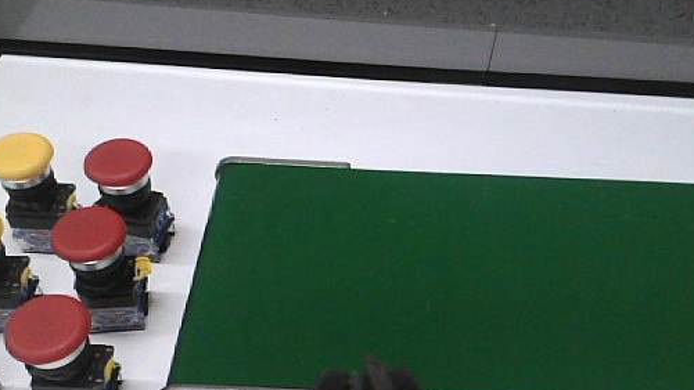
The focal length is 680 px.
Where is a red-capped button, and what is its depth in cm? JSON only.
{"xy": [49, 327], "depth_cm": 31.7}
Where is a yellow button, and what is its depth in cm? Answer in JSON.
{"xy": [18, 156], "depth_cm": 39.0}
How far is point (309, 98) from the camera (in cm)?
55.4
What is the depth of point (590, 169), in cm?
51.1
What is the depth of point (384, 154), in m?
0.52
